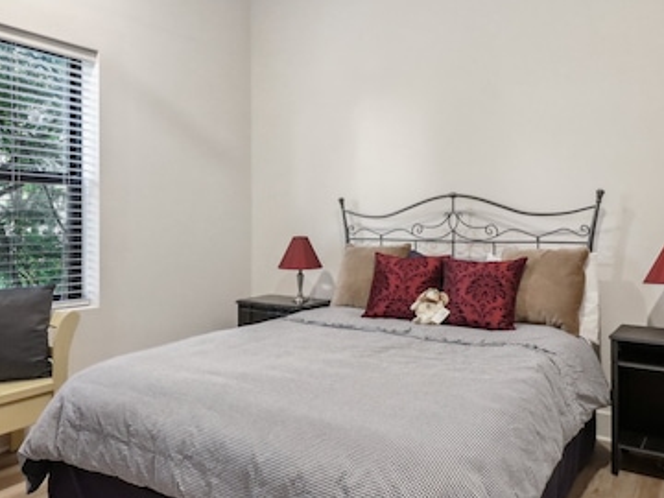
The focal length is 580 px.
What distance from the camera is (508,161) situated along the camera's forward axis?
11.1ft

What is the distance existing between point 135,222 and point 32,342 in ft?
3.43

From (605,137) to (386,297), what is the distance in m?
1.44

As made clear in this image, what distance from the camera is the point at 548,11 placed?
3.23 metres

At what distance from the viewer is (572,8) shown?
124 inches

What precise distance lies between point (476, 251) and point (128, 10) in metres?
2.61

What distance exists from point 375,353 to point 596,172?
5.45ft

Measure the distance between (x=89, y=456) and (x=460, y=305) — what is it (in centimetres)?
181

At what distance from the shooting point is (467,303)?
288cm

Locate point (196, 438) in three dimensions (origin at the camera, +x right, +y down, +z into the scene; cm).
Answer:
(-38, 53, 163)

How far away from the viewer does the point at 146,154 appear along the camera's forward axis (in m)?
3.67

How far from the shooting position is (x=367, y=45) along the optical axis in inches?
154

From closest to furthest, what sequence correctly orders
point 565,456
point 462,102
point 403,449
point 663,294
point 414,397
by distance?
point 403,449, point 414,397, point 565,456, point 663,294, point 462,102

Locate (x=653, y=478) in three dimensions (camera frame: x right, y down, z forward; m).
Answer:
(1.47, 1.05, 2.67)

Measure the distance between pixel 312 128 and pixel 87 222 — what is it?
1.69m

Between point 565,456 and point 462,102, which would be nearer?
point 565,456

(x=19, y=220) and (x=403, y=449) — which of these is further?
(x=19, y=220)

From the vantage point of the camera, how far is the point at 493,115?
11.2 feet

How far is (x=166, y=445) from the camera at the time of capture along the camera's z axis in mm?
1680

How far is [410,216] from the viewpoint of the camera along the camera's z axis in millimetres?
3753

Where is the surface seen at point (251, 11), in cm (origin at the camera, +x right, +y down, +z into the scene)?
(-63, -185, 447)

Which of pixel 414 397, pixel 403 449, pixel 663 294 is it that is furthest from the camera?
pixel 663 294

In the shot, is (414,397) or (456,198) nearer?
(414,397)
